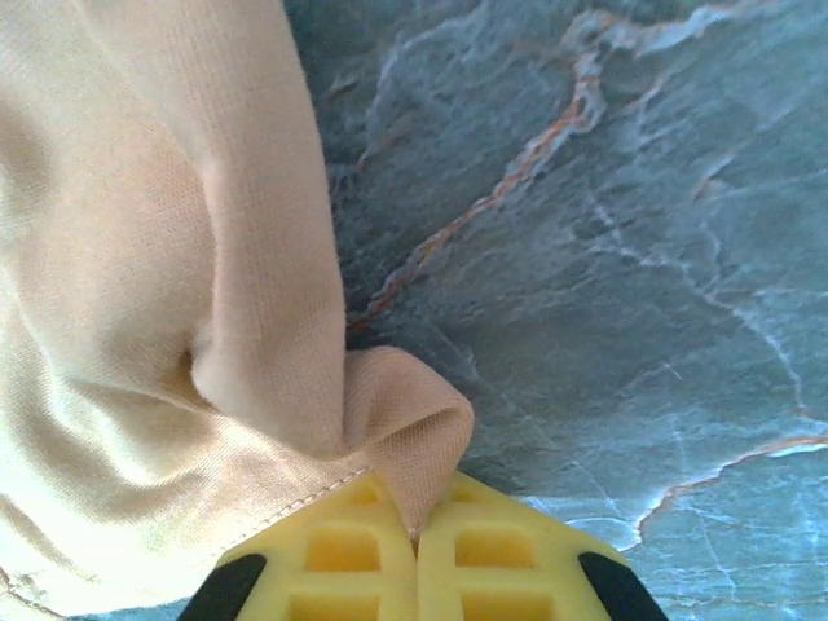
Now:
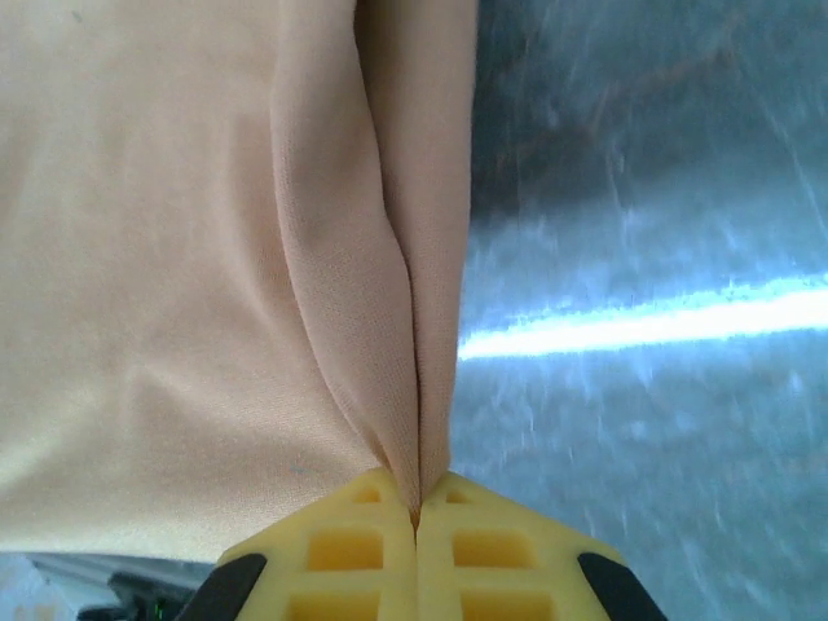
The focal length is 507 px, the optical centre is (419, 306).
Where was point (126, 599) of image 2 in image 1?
out of view
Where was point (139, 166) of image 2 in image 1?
out of view
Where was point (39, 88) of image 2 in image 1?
out of view
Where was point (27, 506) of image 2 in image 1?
out of view
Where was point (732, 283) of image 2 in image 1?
out of view
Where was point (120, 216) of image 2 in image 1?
out of view
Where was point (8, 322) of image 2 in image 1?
out of view
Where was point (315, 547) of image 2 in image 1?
on the gripper
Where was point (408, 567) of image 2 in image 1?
on the gripper
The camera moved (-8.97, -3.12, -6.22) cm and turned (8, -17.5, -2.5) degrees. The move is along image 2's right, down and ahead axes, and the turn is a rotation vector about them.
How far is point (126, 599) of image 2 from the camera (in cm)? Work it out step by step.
Match in image 1: out of view, so can't triangulate
Depth by eye ≈ 43.8 cm
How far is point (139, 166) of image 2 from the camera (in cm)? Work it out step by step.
Match in image 1: out of view, so can't triangulate
Depth by eye ≈ 18.7 cm
